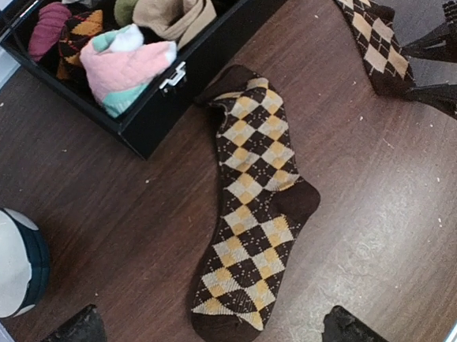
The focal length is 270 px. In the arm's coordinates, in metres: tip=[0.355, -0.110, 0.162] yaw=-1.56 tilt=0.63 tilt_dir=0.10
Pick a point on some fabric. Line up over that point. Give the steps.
Fabric: at (177, 6)
Spot straight below the gripper: (223, 278)
Error right in the image ≈ -0.043 m
Error up in the image ≈ 0.259 m
Image right, in the arm's axes = (cos(yaw), sin(yaw)) = (cos(-1.56), sin(-1.56)) = (0.011, -1.000)
Image up, in the arm's axes = (-sin(yaw), cos(yaw)) = (1.000, 0.011)
Move = error right · image right + error up · image up = -0.043 · (0.011, -1.000) + 0.259 · (1.000, 0.011) = (0.259, 0.046) m
Target = tip + move = (0.355, -0.110) + (0.259, 0.046) = (0.614, -0.064) m
Distance to move = √(0.259² + 0.046²) = 0.263 m
Lined up already (within 0.02 m)? 0.263 ≥ 0.02, so no
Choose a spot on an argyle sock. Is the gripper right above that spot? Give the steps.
Argyle sock: at (268, 201)
Spot straight below the gripper: (223, 278)
Error right in the image ≈ 0.042 m
Error up in the image ≈ 0.070 m
Image right, in the arm's axes = (cos(yaw), sin(yaw)) = (cos(-1.56), sin(-1.56)) = (0.011, -1.000)
Image up, in the arm's axes = (-sin(yaw), cos(yaw)) = (1.000, 0.011)
Move = error right · image right + error up · image up = 0.042 · (0.011, -1.000) + 0.070 · (1.000, 0.011) = (0.070, -0.041) m
Target = tip + move = (0.355, -0.110) + (0.070, -0.041) = (0.425, -0.151) m
Distance to move = √(0.070² + (-0.041)²) = 0.081 m
Lined up (within 0.02 m)? 0.081 ≥ 0.02, so no
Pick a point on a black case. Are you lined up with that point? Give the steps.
Black case: at (142, 128)
Spot straight below the gripper: (223, 278)
Error right in the image ≈ -0.067 m
Error up in the image ≈ 0.125 m
Image right, in the arm's axes = (cos(yaw), sin(yaw)) = (cos(-1.56), sin(-1.56)) = (0.011, -1.000)
Image up, in the arm's axes = (-sin(yaw), cos(yaw)) = (1.000, 0.011)
Move = error right · image right + error up · image up = -0.067 · (0.011, -1.000) + 0.125 · (1.000, 0.011) = (0.124, 0.068) m
Target = tip + move = (0.355, -0.110) + (0.124, 0.068) = (0.479, -0.042) m
Distance to move = √(0.124² + 0.068²) = 0.141 m
Lined up (within 0.02 m)? 0.141 ≥ 0.02, so no
